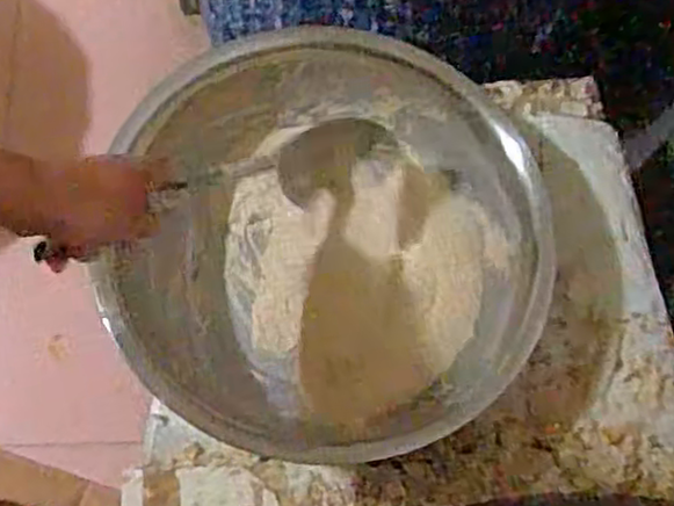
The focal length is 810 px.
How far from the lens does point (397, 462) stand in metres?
0.714

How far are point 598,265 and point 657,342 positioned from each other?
0.087 m

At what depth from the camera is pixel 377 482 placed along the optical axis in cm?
70.1

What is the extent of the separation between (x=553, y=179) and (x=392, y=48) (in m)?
0.220

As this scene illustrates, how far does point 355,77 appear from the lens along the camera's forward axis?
752 millimetres

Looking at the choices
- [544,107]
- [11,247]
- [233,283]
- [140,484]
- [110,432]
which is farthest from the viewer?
[11,247]

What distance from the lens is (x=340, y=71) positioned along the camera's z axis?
2.455ft

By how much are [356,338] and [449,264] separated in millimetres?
109

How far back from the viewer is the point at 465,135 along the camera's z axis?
2.561 ft

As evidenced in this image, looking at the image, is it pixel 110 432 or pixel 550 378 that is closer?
pixel 550 378

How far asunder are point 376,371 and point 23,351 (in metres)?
0.816

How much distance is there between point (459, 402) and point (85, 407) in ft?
2.685

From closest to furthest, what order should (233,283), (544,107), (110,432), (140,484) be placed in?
(140,484) → (233,283) → (544,107) → (110,432)

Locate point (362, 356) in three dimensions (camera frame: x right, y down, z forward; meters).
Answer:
(0.022, 0.092, 0.729)

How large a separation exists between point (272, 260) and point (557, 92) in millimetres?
355

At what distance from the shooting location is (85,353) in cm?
132.1

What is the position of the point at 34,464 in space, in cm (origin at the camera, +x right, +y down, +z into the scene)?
(-46.4, 32.5, 121.9)

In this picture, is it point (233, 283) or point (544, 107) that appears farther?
point (544, 107)

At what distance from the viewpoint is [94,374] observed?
1.302 metres

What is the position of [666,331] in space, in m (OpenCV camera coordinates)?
(0.301, 0.072, 0.775)

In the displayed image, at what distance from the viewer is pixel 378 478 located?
2.303 feet

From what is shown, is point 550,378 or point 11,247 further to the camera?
point 11,247

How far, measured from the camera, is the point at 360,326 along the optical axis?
2.416ft
